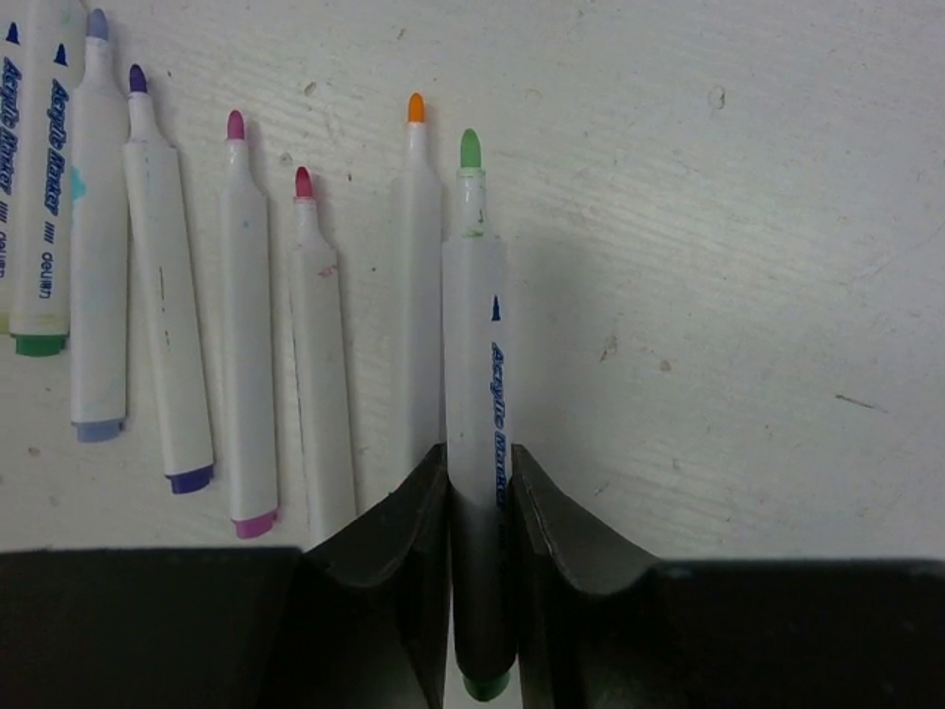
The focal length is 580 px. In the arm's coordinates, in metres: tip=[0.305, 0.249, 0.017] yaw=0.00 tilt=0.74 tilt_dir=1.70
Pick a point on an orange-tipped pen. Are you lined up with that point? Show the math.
Orange-tipped pen: at (421, 296)
Spot straight below the gripper: (478, 433)
Error right in the image ≈ -0.015 m
Error up in the image ≈ 0.035 m
Image right, in the arm's axes = (cos(yaw), sin(yaw)) = (cos(0.00), sin(0.00)) = (1.000, 0.000)
Image up, in the arm's axes = (-sin(yaw), cos(yaw)) = (0.000, 1.000)
Move = error right × image right + error up × image up = -0.015 × (1.000, 0.000) + 0.035 × (0.000, 1.000) = (-0.015, 0.035) m
Goal = tip + move = (0.305, 0.249) + (-0.015, 0.035) = (0.290, 0.284) m
Distance to move = √((-0.015)² + 0.035²) = 0.038 m
Lined up (within 0.02 m)? 0.038 ≥ 0.02, so no
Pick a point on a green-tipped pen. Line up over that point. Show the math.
Green-tipped pen: at (476, 340)
Spot straight below the gripper: (478, 433)
Error right in the image ≈ 0.003 m
Error up in the image ≈ 0.027 m
Image right, in the arm's axes = (cos(yaw), sin(yaw)) = (cos(0.00), sin(0.00)) = (1.000, 0.000)
Image up, in the arm's axes = (-sin(yaw), cos(yaw)) = (0.000, 1.000)
Move = error right × image right + error up × image up = 0.003 × (1.000, 0.000) + 0.027 × (0.000, 1.000) = (0.003, 0.027) m
Goal = tip + move = (0.305, 0.249) + (0.003, 0.027) = (0.308, 0.276) m
Distance to move = √(0.003² + 0.027²) = 0.027 m
Lined up already (within 0.02 m)? 0.027 ≥ 0.02, so no
